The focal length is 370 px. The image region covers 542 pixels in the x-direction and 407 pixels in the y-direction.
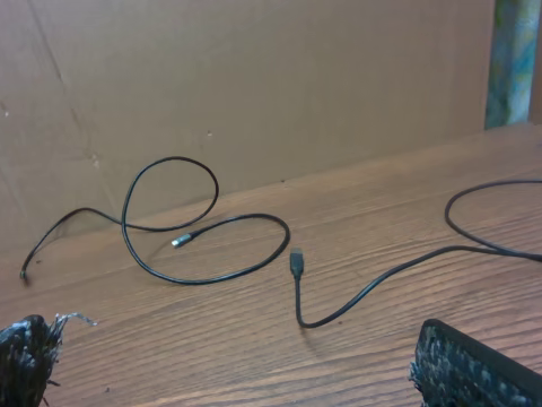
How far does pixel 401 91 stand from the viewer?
62.1cm

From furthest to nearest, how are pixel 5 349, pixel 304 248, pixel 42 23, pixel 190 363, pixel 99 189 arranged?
pixel 99 189
pixel 42 23
pixel 304 248
pixel 190 363
pixel 5 349

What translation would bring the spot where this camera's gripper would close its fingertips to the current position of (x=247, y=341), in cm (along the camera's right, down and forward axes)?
(-1.4, 9.2, 23.9)

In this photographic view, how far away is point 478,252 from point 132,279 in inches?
15.61

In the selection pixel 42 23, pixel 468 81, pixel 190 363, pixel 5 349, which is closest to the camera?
pixel 5 349

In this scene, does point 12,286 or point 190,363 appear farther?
point 12,286

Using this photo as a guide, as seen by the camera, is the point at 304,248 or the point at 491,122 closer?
the point at 304,248

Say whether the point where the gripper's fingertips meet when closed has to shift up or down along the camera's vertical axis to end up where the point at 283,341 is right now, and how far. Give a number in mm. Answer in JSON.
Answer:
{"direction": "down", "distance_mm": 88}

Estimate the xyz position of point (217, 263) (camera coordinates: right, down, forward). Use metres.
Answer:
(-0.068, 0.075, 0.454)

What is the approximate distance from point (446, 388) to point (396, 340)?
243 mm

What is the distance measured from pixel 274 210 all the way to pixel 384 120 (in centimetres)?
25.4

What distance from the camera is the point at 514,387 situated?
6.6 cm

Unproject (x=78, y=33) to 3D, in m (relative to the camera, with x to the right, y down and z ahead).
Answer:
(-0.277, -0.245, 0.500)

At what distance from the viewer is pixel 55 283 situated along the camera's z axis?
481mm

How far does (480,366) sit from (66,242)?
0.64m

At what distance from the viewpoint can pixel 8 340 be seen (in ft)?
0.23

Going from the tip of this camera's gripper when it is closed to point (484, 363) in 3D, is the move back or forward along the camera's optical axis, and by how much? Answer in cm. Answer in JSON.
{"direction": "back", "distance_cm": 2.2}

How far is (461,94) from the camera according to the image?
0.64 meters

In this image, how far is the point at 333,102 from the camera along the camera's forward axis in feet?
2.00

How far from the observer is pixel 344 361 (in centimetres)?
30.0

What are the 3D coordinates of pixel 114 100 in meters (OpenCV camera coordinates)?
(-0.242, -0.160, 0.545)

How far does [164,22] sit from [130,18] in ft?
0.16

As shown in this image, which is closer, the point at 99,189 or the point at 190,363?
the point at 190,363

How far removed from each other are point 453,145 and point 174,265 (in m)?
0.50

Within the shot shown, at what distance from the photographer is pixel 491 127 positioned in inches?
26.74

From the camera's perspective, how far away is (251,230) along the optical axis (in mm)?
514

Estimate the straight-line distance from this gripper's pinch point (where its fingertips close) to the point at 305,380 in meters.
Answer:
0.23
